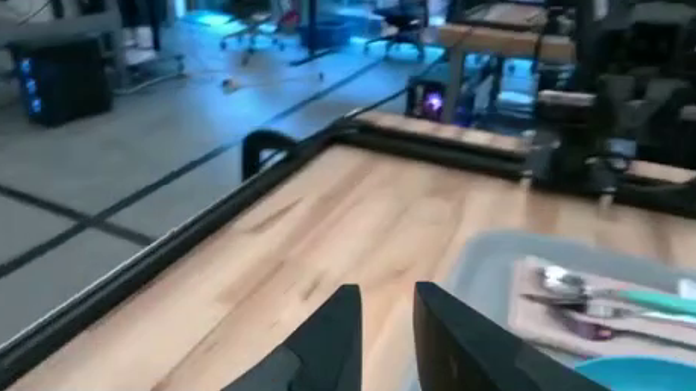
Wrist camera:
What's the depth to the surface at [602, 94]? Give it in m.
0.46

From where this photo was taken, how far away is the surface at [166, 206]? Give it in m.
2.35

depth of the surface at [454, 382]
Give it in m.
0.08

Which object lies further away from the lens, the surface at [302, 28] or the surface at [472, 32]?
surface at [302, 28]

What's the camera depth reading for the surface at [88, 35]? Give it in m.
3.29

How far does the surface at [29, 299] lie from the point of view of this shot? Give it in m.
1.72

what's the real distance the surface at [29, 299] to the surface at [472, 32]
Give it in m.
1.95

